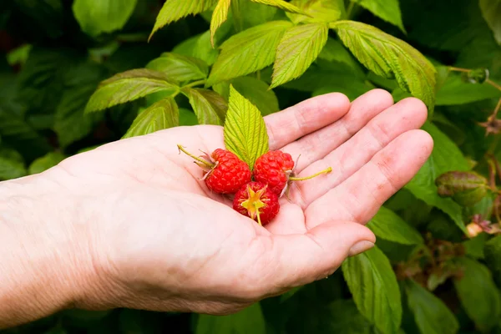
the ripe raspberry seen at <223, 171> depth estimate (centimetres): 36.2
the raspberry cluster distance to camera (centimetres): 37.2
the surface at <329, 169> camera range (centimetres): 37.6
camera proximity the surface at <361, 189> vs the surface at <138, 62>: surface at <361, 189>
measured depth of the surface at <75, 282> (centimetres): 33.1
